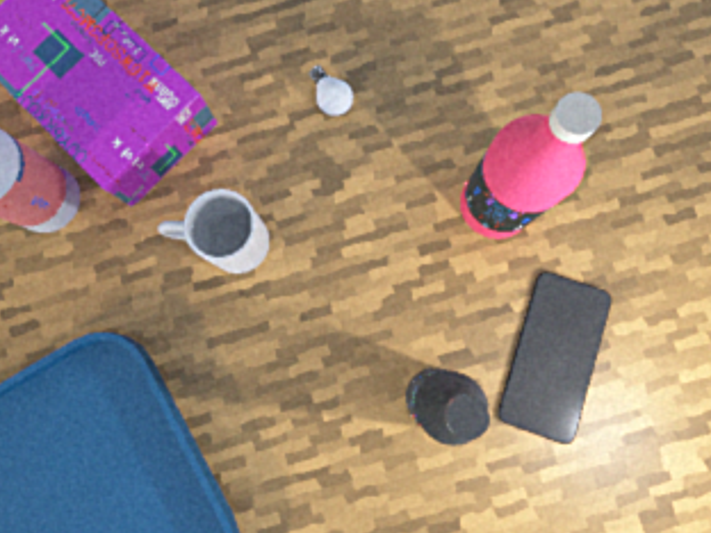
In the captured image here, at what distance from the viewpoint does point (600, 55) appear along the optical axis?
2.658 feet

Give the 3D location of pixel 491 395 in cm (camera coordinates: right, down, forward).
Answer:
(13.6, 12.8, 77.0)

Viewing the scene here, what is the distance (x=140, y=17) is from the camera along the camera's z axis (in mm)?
818

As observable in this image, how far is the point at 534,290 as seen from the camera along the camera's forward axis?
77.4 cm

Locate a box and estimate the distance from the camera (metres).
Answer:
[92, 83], 0.710 metres

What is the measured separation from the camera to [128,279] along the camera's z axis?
78.4 centimetres

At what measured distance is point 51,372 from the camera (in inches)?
30.30

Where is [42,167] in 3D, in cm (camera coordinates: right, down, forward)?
(-30.8, -9.7, 69.6)

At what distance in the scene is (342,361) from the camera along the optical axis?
0.774 metres

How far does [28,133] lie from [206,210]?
255 mm

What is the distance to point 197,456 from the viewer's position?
2.428 ft

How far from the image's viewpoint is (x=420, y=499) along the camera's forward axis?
758 mm

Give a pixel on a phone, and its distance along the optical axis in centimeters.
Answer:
(554,358), 76.5 centimeters
